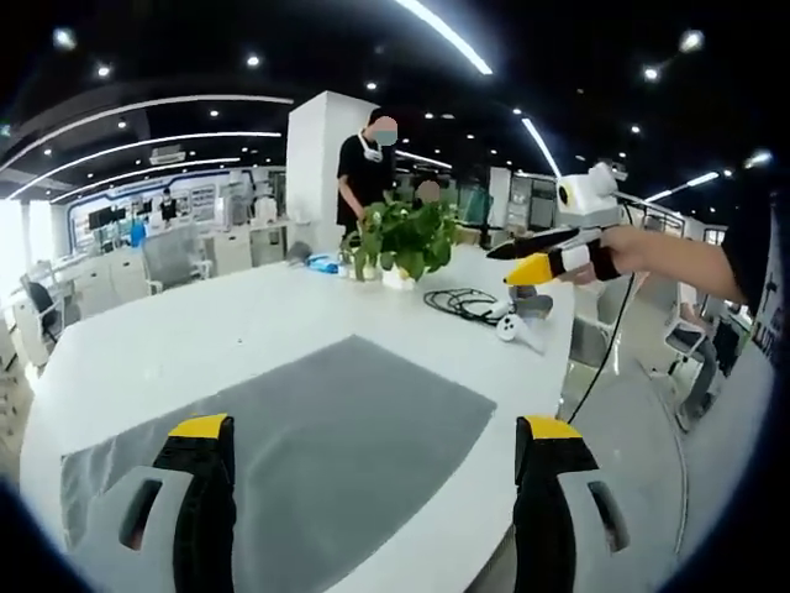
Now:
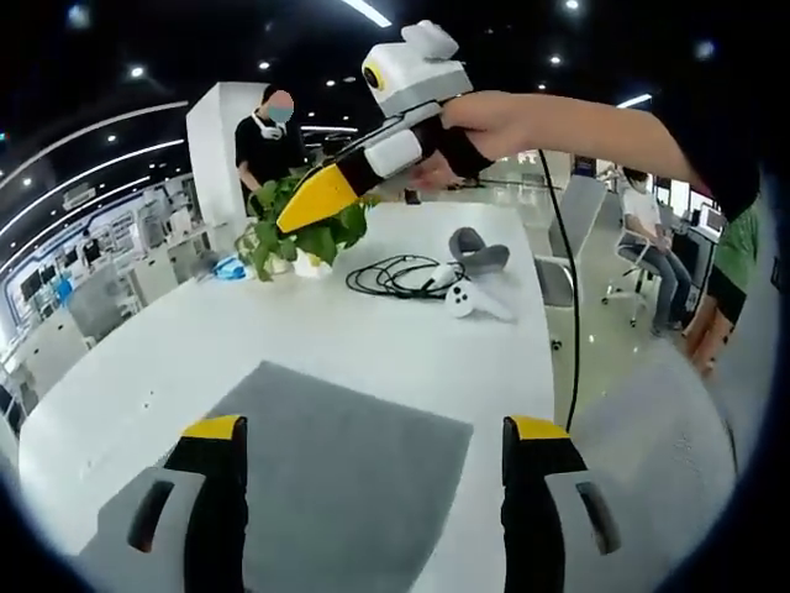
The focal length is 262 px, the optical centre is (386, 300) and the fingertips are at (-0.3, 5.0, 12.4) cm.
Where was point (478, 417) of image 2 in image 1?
[501, 401]
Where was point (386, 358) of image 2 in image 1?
[447, 353]
